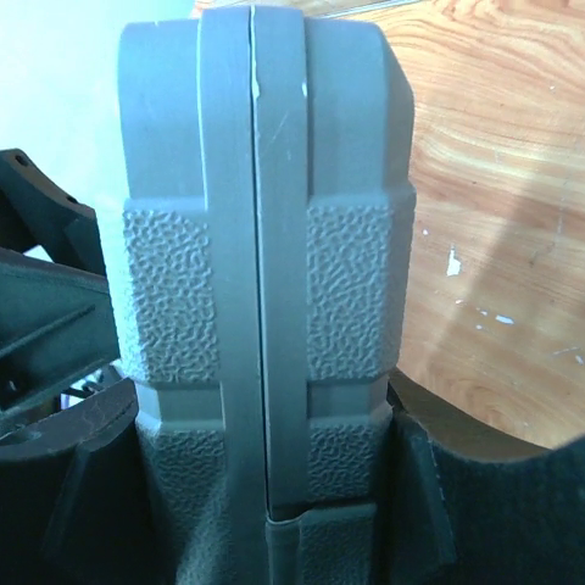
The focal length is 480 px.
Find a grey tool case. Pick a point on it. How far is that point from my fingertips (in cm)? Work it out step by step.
Where the fingertips would meet: at (275, 351), depth ~ 14.9 cm
Grey tool case: at (257, 238), depth ~ 7.1 cm
Forward = object depth - fingertip depth = 7.1 - 14.9 = -7.8 cm
Right of the fingertips ~ 0.1 cm
Down from the fingertips ~ -2.7 cm
Straight-line distance = sqrt(forward**2 + right**2 + down**2) = sqrt((-7.8)**2 + 0.1**2 + (-2.7)**2) = 8.3 cm
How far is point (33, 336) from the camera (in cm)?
18.2
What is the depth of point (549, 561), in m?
0.043
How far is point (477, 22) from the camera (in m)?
0.281
